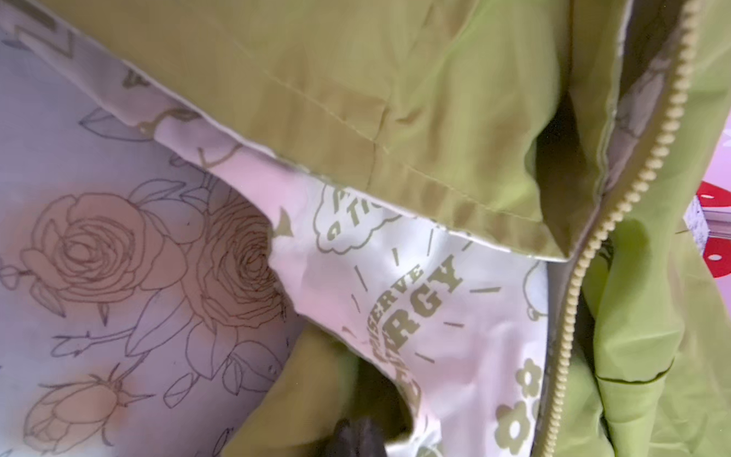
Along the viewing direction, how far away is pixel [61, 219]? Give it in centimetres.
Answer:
roughly 8.5 centimeters
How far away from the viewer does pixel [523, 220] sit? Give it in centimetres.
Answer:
roughly 12.4 centimeters
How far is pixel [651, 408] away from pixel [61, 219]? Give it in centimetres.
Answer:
roughly 33.8 centimeters
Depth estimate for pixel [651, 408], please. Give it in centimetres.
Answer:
roughly 25.5 centimeters
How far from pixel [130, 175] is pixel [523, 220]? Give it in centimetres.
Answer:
roughly 11.8 centimeters
